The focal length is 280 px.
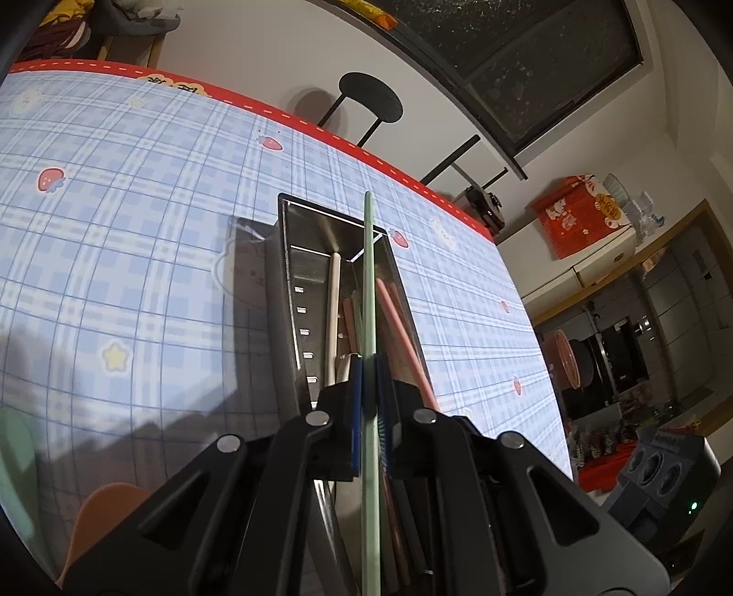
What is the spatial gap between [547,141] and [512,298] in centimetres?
143.9

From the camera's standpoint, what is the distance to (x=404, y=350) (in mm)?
182

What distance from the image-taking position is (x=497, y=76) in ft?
3.207

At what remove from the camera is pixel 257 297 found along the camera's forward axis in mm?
170

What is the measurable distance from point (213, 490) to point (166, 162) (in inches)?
8.80

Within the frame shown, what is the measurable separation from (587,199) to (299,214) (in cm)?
191.3

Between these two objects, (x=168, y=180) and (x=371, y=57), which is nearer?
(x=168, y=180)

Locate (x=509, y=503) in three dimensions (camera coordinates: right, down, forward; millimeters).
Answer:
(34, 50, 47)

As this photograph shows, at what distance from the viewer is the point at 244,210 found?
0.643ft

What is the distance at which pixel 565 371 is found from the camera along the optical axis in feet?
2.721

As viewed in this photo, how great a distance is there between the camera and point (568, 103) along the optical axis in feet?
3.525

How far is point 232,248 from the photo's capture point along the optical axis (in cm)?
17.4

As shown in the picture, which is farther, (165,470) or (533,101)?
(533,101)

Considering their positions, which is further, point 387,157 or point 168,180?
point 387,157

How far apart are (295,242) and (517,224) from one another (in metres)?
2.082

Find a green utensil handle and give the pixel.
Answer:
(369, 284)

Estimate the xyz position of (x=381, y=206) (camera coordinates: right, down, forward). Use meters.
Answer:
(0.018, -0.107, 0.336)

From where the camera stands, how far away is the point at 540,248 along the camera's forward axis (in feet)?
5.153

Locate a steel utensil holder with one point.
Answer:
(293, 294)
